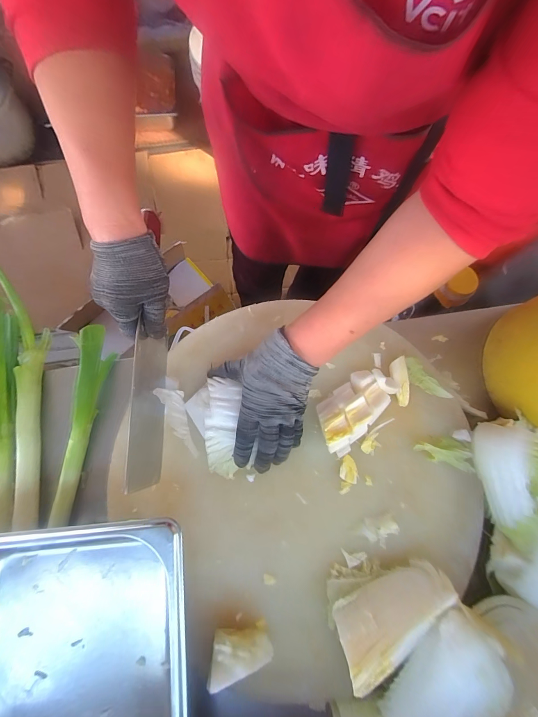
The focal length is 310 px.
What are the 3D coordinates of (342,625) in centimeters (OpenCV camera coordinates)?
(7.6, 27.6, 32.5)

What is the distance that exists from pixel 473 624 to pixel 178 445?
362 mm

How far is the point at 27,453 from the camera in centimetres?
40.2

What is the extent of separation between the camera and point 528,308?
40.0cm

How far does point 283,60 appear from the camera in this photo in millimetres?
209

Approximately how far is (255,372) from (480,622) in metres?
0.339

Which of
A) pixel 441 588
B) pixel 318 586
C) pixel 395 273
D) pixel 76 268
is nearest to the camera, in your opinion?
pixel 395 273

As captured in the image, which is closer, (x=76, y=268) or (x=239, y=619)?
(x=239, y=619)

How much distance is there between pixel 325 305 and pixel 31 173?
1.580 meters

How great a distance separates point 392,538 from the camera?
0.384 meters

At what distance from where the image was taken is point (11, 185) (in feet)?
4.182

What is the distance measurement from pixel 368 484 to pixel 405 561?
9.5cm

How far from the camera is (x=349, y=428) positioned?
383 mm

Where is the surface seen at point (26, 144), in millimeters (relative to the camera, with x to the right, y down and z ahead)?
(-968, -856, 1257)

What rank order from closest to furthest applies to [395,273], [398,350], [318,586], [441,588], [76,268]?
[395,273]
[441,588]
[318,586]
[398,350]
[76,268]

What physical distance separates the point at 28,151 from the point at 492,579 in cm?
188.6

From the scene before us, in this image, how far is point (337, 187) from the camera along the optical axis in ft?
1.373

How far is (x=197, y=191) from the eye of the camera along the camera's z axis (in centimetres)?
137.6

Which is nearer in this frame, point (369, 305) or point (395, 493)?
point (369, 305)

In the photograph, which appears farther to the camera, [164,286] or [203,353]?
[203,353]

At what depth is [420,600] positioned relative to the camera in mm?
326

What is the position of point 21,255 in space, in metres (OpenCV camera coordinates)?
(-0.956, -0.397, 1.216)

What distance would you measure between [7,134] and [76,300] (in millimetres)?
685
